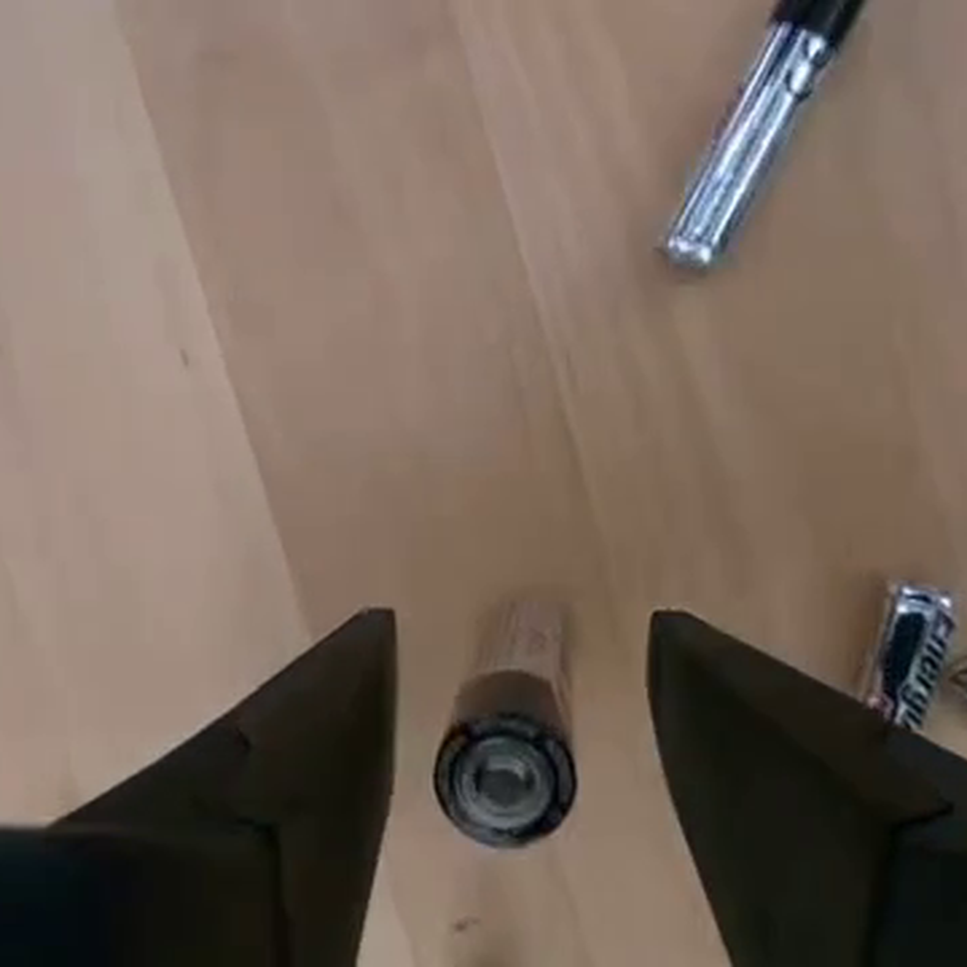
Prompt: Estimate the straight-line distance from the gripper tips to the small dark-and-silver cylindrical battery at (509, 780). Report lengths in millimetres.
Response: 28 mm

